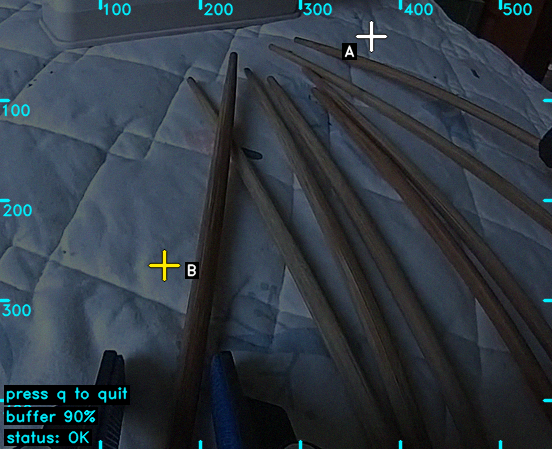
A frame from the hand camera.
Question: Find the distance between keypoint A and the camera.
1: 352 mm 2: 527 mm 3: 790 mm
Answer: 1

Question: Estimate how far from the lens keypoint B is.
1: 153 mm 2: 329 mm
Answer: 1

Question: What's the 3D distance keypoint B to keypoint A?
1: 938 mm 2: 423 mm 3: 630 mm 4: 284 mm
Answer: 4

